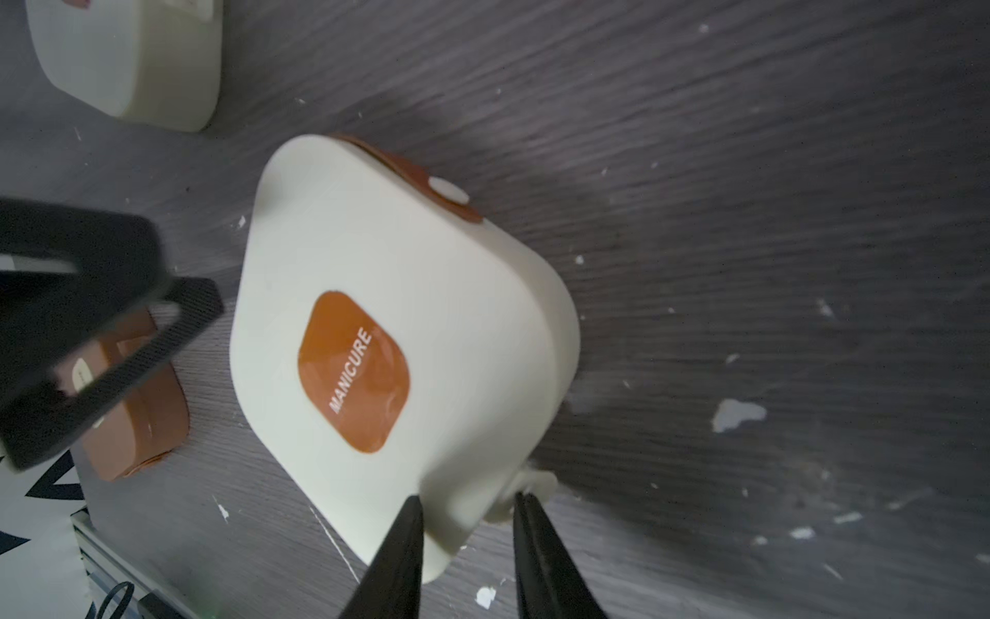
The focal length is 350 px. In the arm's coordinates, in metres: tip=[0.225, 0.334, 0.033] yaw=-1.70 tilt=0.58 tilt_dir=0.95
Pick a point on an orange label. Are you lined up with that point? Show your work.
Orange label: pixel (352, 362)
Where the gripper would land: (518, 465)
Error right in the image ≈ -0.034 m
Error up in the image ≈ 0.038 m
Image right, in the arm's axes = (cos(yaw), sin(yaw)) = (cos(-1.70), sin(-1.70)) = (-0.129, -0.992)
Image up, in the arm's axes = (-sin(yaw), cos(yaw)) = (0.992, -0.129)
Move = error right · image right + error up · image up = -0.034 · (-0.129, -0.992) + 0.038 · (0.992, -0.129) = (0.042, 0.029) m
Target = tip + move = (0.225, 0.334) + (0.042, 0.029) = (0.267, 0.363) m
Length of the move = √(0.042² + 0.029²) = 0.051 m
Lined up (within 0.02 m)? 0.051 ≥ 0.02, so no
